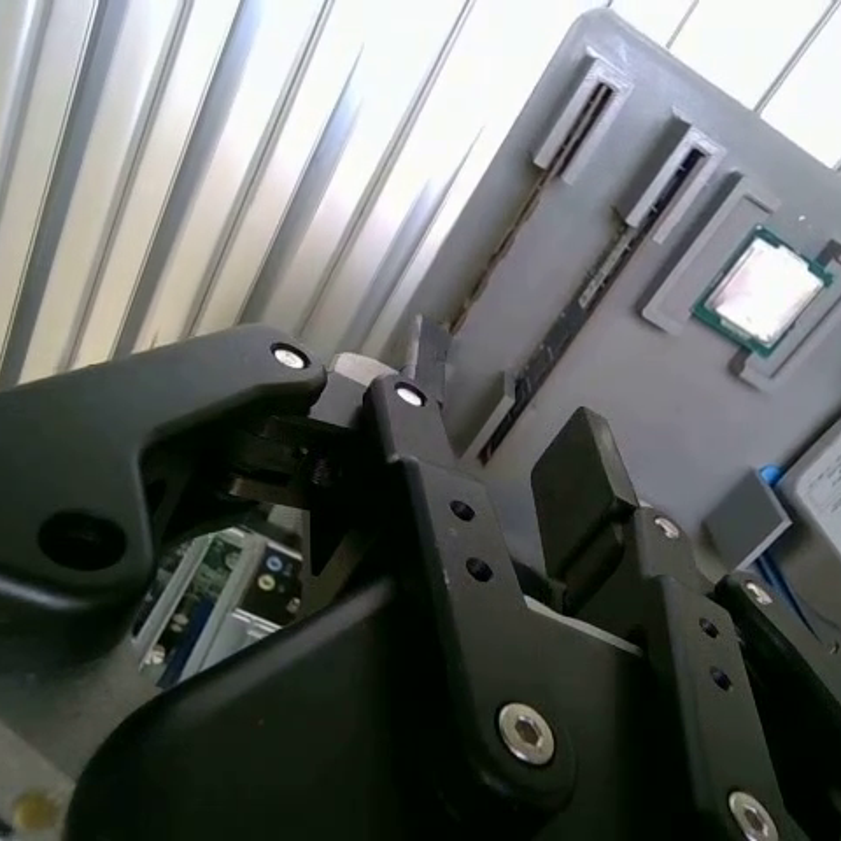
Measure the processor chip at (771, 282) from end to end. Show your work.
True size: about 3.6 cm
Endpoints: (730, 335), (795, 252)
Apparent size = sqrt((795 - 730)^2 + (335 - 252)^2) = 105 px
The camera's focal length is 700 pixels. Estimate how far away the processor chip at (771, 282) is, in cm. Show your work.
Distance from the camera = focal length * true size / apparent size = 700 * 3.6 / 105 = 24.0 cm
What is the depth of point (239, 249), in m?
0.26
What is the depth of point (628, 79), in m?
0.21
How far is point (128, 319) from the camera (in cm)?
27.9
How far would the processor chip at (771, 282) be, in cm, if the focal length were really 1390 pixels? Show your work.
Distance from the camera = focal length * true size / apparent size = 1390 * 3.6 / 105 = 47.7 cm
